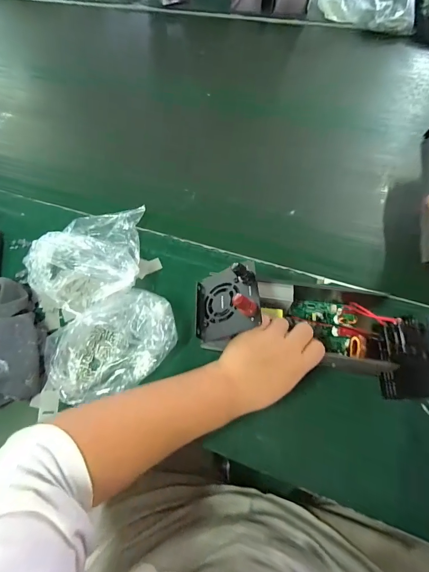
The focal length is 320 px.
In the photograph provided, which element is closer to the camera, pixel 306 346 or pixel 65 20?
pixel 306 346

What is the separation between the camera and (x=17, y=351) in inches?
17.30

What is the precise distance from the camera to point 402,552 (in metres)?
0.514

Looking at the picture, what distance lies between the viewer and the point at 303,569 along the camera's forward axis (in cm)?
39.8

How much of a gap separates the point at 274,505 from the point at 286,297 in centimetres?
31.5

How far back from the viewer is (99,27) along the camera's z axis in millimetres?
951

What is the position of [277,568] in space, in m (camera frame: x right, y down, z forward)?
(0.065, 0.302, 0.387)

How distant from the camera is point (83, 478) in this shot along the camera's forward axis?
0.298 metres

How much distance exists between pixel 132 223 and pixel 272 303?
0.897 feet

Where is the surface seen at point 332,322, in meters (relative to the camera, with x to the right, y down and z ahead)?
(0.168, 0.049, 0.494)

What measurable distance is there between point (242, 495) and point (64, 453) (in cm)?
32.9

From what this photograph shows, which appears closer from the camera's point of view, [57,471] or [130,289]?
[57,471]

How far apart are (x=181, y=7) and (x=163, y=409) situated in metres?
1.194

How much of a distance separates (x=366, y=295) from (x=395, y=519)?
0.858ft

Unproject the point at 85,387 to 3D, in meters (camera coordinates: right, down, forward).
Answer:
(-0.178, 0.136, 0.439)

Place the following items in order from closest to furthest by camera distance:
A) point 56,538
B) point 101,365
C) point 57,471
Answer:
point 56,538 → point 57,471 → point 101,365

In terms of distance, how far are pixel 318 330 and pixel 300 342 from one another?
105 mm

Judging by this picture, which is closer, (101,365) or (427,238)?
(101,365)

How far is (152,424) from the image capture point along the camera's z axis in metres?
0.357

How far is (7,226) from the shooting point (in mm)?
607

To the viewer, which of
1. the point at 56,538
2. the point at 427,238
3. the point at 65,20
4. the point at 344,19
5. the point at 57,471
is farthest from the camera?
the point at 65,20

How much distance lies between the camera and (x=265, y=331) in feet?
1.328

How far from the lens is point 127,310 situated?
0.469m
